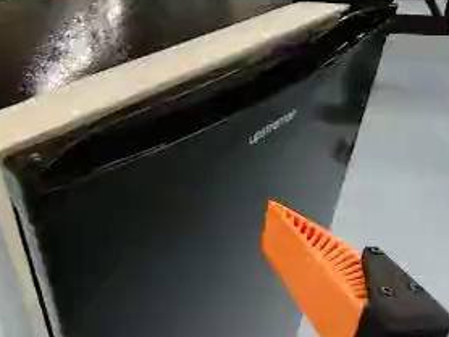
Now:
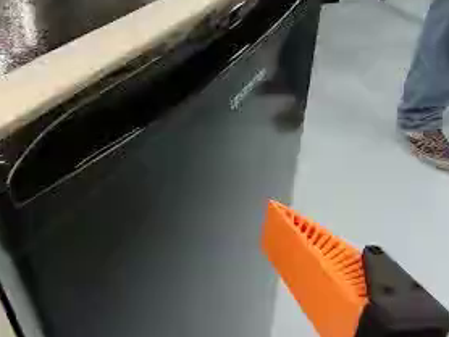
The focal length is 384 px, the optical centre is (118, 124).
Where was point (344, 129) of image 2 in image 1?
[424, 175]
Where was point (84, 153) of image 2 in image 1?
[106, 161]
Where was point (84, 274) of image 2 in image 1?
[93, 253]
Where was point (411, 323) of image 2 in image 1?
on the gripper
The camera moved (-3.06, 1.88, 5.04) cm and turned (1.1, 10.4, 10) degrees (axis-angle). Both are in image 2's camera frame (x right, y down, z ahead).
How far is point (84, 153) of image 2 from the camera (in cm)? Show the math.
In image 1: (106, 161)
Lens distortion: small
Without the rotation = (106, 161) rotated by (-1.1, -10.4, -10) degrees = (43, 177)
Disparity in x = 43 - 84 = -41 px
Pixels from centre = 43 - 118 = -75 px
Depth = (focal length * move right - pixels from centre * move ahead) / disparity = (384 * (-3.06) - (-75) * 5.04) / (-41) = (-1175.04 - (-378)) / (-41) = -797.04 / (-41) = 19.4 cm
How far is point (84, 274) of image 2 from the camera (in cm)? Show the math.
In image 1: (93, 253)
Lens distortion: small
Without the rotation = (93, 253) rotated by (-1.1, -10.4, -10) degrees = (46, 273)
Disparity in x = 46 - 84 = -38 px
Pixels from centre = 46 - 118 = -72 px
Depth = (focal length * move right - pixels from centre * move ahead) / disparity = (384 * (-3.06) - (-72) * 5.04) / (-38) = (-1175.04 - (-362.88)) / (-38) = -812.16 / (-38) = 21.4 cm
